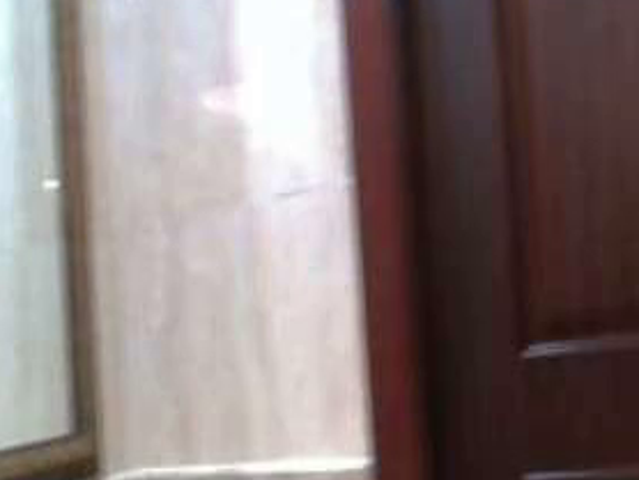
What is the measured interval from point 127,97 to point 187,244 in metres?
0.216

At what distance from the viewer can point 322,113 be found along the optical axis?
3.653 feet

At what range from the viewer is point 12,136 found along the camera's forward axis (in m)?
1.318

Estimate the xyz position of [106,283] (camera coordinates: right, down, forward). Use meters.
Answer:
(-0.330, 0.054, 1.196)

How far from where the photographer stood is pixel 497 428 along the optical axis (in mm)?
1021

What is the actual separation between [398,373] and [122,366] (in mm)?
468

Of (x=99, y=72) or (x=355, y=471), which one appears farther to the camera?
(x=99, y=72)

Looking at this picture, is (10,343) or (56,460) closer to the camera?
(56,460)

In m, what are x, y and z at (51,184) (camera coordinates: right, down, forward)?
(-0.440, -0.065, 1.283)

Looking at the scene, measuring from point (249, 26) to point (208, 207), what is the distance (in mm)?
217

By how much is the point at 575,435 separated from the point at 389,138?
0.398 meters

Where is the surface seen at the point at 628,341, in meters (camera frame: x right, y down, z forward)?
(0.415, 0.102, 0.965)

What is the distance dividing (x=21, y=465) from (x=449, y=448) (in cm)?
55.8

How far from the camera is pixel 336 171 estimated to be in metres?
1.096

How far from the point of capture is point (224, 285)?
1146mm

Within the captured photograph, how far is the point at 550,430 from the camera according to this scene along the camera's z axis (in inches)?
39.29

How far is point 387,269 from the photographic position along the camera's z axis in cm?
97.9

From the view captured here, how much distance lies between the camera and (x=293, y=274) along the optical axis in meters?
1.105

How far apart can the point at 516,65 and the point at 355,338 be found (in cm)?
36.6

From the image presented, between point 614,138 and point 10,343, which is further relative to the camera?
point 10,343

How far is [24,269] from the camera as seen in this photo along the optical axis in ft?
4.214
